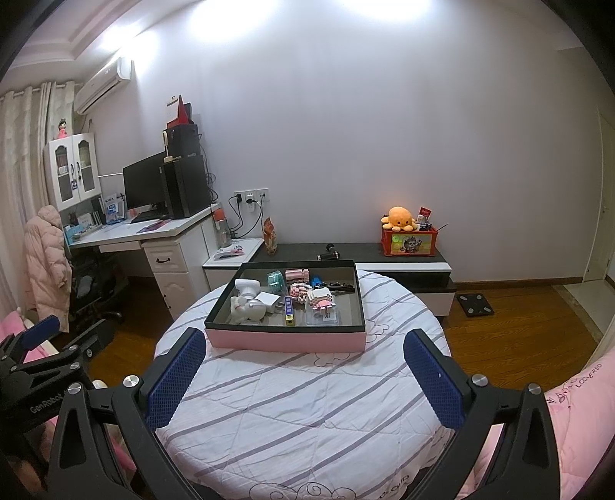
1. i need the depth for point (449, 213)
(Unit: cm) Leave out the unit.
136
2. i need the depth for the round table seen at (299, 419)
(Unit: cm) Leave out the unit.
27
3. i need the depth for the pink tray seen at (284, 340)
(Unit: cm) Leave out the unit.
38
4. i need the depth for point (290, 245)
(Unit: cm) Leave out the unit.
159
